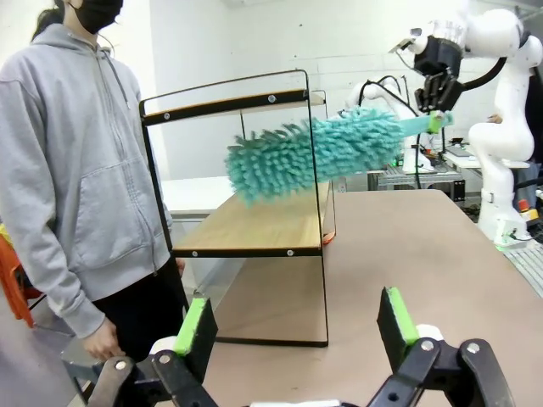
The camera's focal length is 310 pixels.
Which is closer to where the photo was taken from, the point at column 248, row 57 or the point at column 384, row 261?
Between the point at column 248, row 57 and the point at column 384, row 261, the one that comes first in depth is the point at column 384, row 261.
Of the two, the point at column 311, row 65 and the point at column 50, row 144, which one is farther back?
In terms of distance to the camera, between the point at column 311, row 65 and the point at column 50, row 144 the larger belongs to the point at column 311, row 65.
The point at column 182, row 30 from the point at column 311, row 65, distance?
The point at column 311, row 65 lies at a distance from the point at column 182, row 30 of about 1.49 metres.
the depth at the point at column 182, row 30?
The depth of the point at column 182, row 30 is 2.09 metres.
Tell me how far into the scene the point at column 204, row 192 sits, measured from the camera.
The point at column 204, row 192 sits 1.37 metres from the camera.
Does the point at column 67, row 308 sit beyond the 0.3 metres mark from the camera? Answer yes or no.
yes
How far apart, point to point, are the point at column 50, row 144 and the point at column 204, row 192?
The actual distance between the point at column 50, row 144 and the point at column 204, row 192 is close to 0.93 metres.
